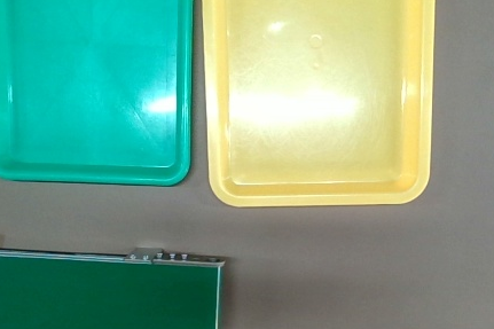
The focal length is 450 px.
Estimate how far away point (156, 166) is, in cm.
55.8
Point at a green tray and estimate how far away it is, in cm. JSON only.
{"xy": [28, 313], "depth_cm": 52.0}
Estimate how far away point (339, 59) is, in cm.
53.8
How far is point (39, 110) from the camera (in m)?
0.553
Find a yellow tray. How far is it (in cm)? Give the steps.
Position in the image: (318, 23)
Edges: (206, 72), (431, 72)
Apparent span = 431 - 206 = 225 px
True span ~ 26.2 cm
Depth = focal length * true span / apparent span = 450 * 26.2 / 225 = 52.4 cm
